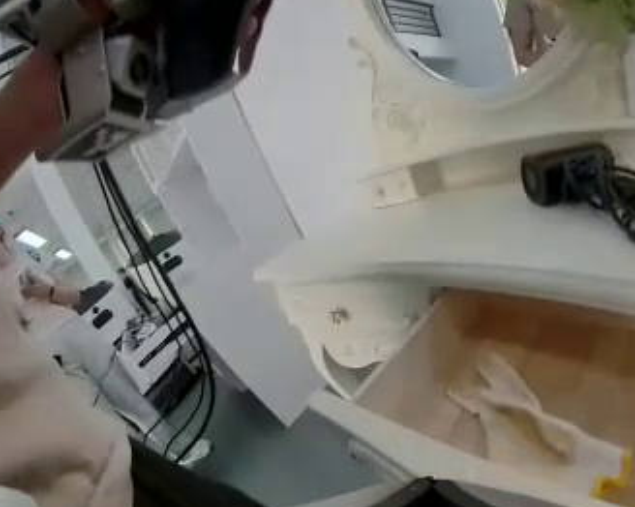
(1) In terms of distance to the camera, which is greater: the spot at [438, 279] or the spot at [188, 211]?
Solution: spot at [188, 211]
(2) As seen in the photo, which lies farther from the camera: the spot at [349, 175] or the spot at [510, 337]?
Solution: spot at [349, 175]
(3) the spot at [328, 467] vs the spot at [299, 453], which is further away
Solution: spot at [299, 453]
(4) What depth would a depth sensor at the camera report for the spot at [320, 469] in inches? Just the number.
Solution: 42.7
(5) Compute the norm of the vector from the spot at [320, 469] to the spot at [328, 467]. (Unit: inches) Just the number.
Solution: 1.7
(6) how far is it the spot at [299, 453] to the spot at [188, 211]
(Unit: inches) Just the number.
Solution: 55.7
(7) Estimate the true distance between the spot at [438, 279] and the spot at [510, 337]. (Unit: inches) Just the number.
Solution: 5.3
